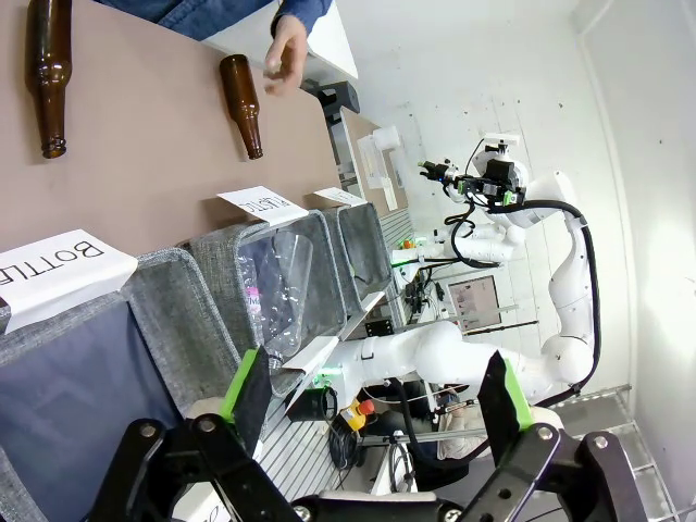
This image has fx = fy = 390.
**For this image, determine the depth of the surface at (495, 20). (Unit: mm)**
2554 millimeters

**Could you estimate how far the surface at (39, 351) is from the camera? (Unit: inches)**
11 inches

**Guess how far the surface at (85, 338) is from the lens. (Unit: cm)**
33 centimeters

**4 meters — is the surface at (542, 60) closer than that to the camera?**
Yes

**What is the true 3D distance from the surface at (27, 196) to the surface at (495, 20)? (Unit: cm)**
330 centimeters

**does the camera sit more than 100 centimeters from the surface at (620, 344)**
Yes

